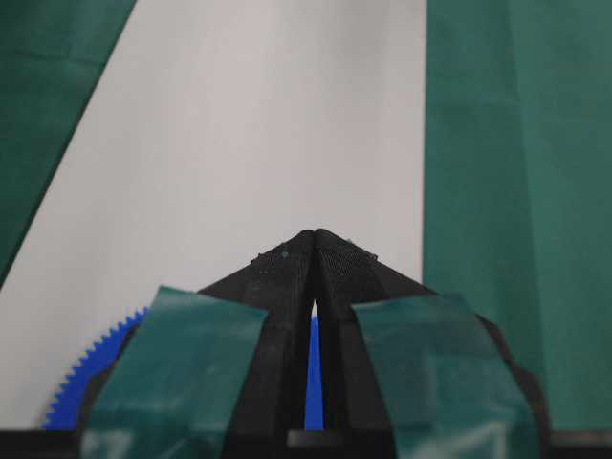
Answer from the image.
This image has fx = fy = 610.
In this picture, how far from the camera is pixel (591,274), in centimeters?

32.9 centimeters.

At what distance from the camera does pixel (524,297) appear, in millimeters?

320 millimeters.

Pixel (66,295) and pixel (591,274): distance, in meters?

0.277 meters.

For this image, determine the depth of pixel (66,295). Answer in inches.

12.1 inches.

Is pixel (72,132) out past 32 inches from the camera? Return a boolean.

False

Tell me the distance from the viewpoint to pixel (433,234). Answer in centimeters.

34.6 centimeters.

